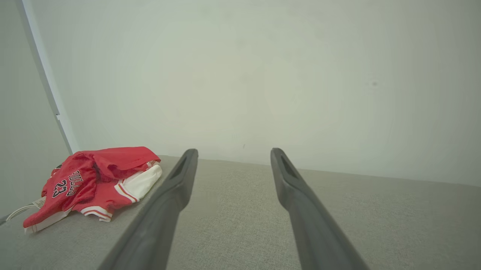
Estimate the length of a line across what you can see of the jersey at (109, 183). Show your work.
Physical span ≈ 26.5 cm
Edges: (41, 194), (161, 176)
Apparent span = √((161 − 41)² + (194 − 176)²) = 121 px
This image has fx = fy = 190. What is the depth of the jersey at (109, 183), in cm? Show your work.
Distance = focal length × physical span / apparent span = 190 × 26.5 / 121 = 41.6 cm
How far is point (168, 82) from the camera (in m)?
0.67
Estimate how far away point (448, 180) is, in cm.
43.2
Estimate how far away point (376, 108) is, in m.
0.46
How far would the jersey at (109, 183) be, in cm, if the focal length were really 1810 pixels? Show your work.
Distance = focal length × physical span / apparent span = 1810 × 26.5 / 121 = 396.4 cm
